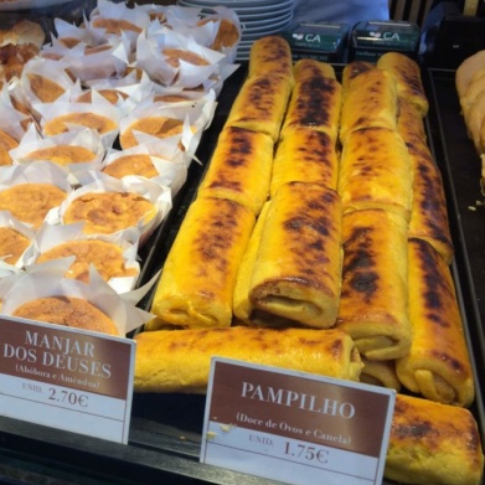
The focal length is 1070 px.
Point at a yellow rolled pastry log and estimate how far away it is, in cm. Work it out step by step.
Location: (238, 344)
Edge pixels: (137, 361), (355, 349)
Span in pixels = √((355 - 137)² + (361 - 349)²) = 218 px
Physical span ≈ 11.9 cm
Distance from the camera = focal length · physical span / span in pixels = 1070 · 11.9 / 218 = 58.4 cm
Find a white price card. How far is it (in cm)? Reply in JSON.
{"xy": [60, 377], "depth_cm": 54.2}
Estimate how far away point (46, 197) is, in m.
0.75
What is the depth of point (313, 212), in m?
0.64
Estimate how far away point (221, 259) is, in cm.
64.0
